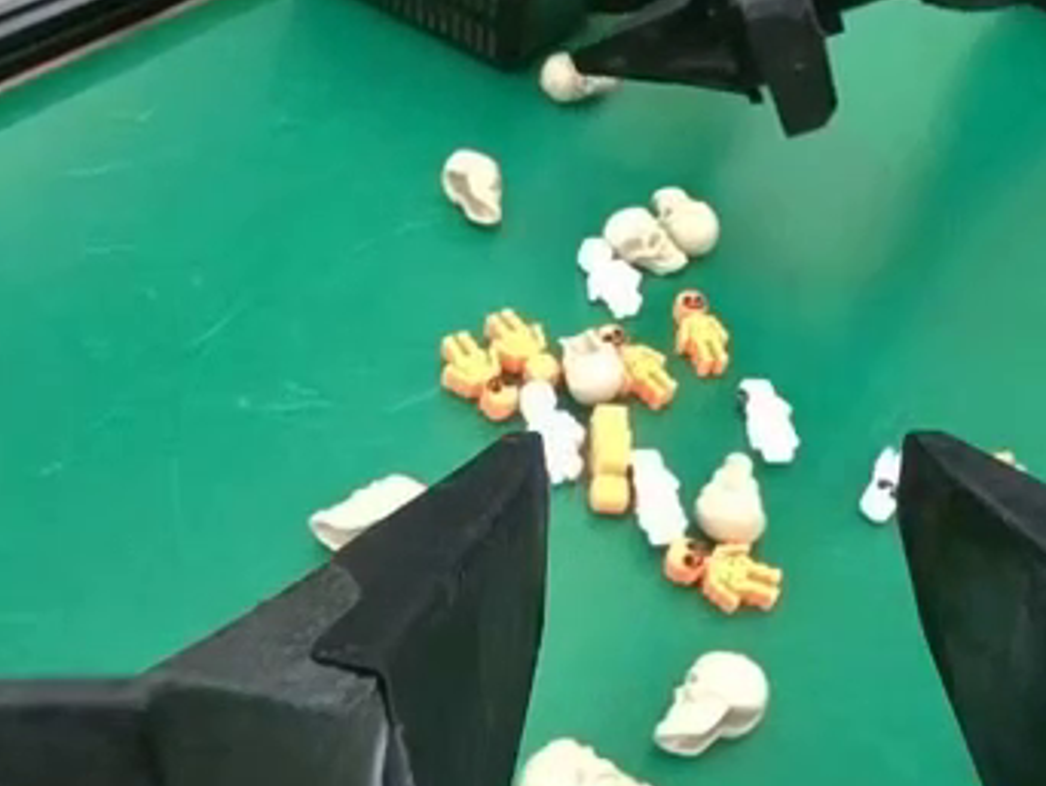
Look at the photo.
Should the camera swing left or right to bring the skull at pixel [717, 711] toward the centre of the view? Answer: right
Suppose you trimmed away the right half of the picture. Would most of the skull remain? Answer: no
